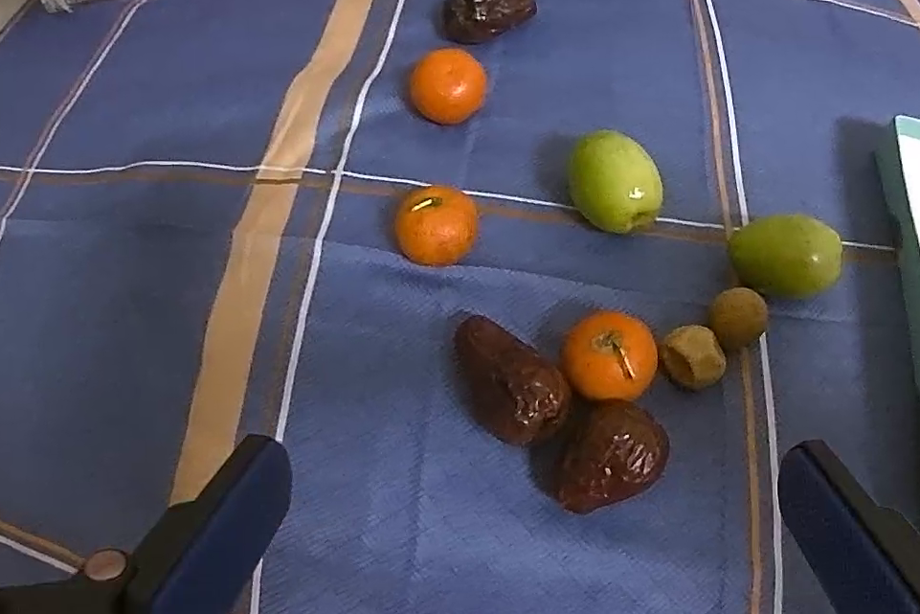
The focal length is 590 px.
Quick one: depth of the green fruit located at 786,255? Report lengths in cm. It's about 23.0 cm away.
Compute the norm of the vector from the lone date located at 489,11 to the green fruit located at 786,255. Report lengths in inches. I get 8.1 in.
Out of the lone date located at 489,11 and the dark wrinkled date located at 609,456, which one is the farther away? That's the lone date.
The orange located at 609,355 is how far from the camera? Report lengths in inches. Approximately 8.1 in.
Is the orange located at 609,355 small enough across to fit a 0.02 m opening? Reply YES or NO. NO
